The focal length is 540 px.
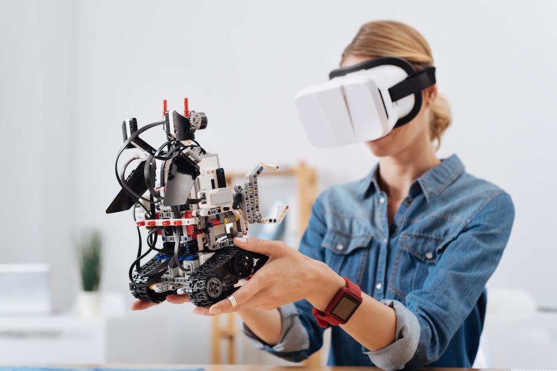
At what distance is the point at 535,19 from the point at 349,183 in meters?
1.75

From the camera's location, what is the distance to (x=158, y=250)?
3.08ft

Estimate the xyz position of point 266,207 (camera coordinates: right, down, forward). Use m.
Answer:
(-0.07, 0.12, 3.02)

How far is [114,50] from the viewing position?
3338 mm

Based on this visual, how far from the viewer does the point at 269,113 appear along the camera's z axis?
10.1ft

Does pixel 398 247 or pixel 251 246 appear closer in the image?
pixel 251 246

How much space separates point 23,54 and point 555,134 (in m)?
2.88

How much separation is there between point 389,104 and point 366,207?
0.30 m

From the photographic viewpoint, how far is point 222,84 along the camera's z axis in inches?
124

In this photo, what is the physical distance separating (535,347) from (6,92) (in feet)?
9.60

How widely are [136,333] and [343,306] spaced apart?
1917mm

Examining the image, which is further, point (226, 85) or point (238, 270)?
point (226, 85)

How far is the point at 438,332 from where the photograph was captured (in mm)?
1042

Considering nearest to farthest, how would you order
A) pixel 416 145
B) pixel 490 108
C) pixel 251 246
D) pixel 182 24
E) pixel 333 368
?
pixel 251 246 < pixel 333 368 < pixel 416 145 < pixel 490 108 < pixel 182 24

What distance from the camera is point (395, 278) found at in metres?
1.24

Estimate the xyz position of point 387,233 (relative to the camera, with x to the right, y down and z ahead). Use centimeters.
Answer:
(26, 11, 128)

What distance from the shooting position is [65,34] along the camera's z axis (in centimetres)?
335

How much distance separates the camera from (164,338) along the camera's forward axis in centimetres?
285

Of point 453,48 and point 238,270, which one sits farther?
point 453,48

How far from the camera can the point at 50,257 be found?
126 inches

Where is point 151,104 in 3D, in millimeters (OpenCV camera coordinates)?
(-764, -491, 3262)

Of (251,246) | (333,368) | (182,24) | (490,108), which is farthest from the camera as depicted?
(182,24)

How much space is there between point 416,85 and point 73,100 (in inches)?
107
